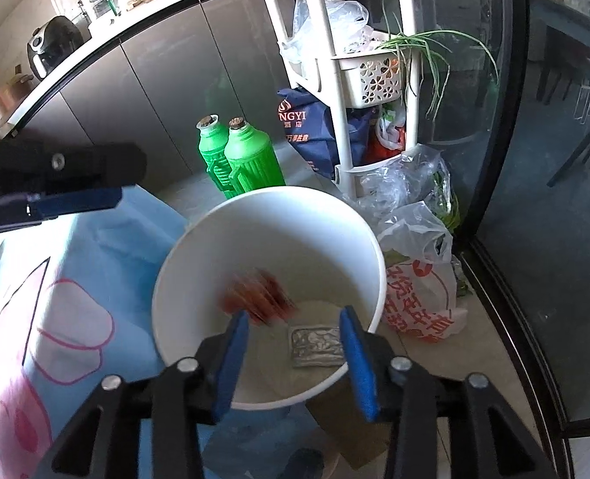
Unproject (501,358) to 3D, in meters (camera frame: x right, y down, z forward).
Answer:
(0.501, 0.285, 0.457)

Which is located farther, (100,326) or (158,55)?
(158,55)

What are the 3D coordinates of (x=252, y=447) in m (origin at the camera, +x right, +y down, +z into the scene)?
(-0.092, 0.443, 0.439)

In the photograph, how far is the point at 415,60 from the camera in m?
0.422

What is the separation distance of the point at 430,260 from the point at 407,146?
13.11 inches

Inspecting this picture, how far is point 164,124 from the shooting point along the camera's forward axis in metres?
0.858

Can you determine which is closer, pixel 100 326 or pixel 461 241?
pixel 100 326

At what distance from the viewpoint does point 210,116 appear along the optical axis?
70.6cm

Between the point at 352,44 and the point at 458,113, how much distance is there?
278 millimetres

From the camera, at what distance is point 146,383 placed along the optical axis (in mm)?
69

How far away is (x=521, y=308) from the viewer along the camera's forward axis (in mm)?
472

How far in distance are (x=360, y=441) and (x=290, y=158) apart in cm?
97.6

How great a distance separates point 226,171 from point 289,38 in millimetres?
447

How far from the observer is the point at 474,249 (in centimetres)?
60.2

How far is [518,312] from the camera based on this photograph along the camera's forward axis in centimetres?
47.4

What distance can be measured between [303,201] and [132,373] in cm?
20.6

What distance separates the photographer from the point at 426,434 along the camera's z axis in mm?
44

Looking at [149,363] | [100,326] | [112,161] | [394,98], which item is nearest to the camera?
[112,161]

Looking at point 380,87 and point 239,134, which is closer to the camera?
point 380,87

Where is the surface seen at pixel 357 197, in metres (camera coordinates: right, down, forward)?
(0.164, -0.110, 0.680)

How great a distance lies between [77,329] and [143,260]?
120 mm

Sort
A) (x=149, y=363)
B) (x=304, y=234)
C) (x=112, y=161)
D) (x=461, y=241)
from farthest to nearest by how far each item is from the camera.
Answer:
(x=461, y=241)
(x=304, y=234)
(x=149, y=363)
(x=112, y=161)

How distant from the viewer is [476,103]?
1.200 feet
